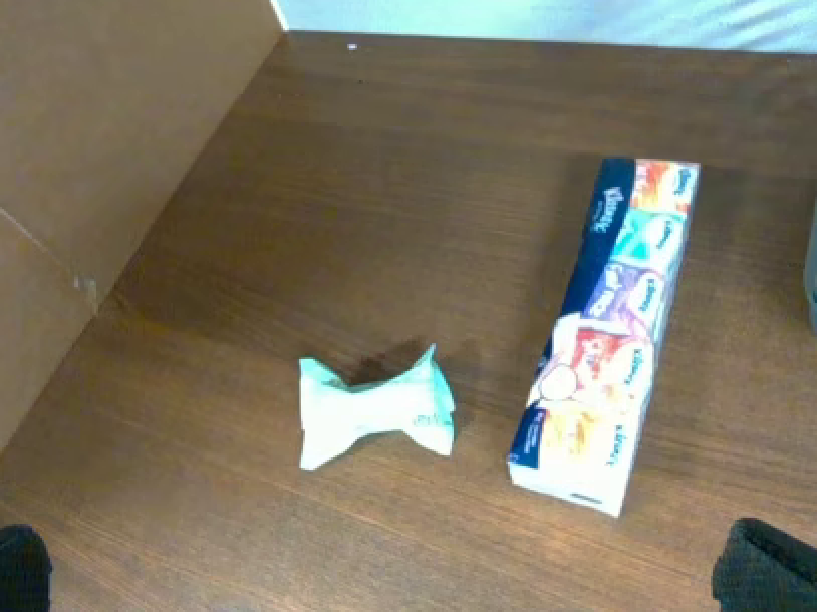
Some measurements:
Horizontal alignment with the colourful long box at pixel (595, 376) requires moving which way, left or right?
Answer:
Right
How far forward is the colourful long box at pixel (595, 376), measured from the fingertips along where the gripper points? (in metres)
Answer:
About 0.297m
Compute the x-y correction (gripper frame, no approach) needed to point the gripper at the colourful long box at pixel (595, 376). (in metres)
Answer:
Right 0.125m / down 0.142m
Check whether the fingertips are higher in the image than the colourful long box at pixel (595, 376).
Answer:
No
